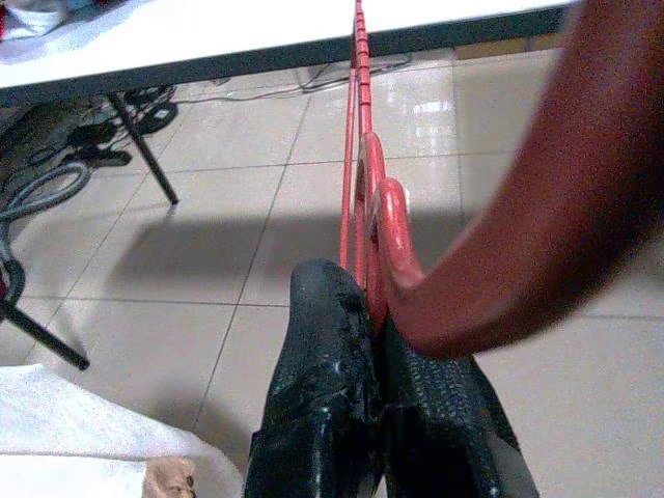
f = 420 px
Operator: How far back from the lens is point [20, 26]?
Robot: 432 millimeters
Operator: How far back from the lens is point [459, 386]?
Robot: 61 millimeters
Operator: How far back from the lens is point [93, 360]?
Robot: 1035 millimeters
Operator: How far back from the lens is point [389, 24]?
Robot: 269 millimeters
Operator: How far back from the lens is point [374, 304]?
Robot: 81 millimeters
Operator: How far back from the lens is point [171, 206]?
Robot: 1351 millimeters
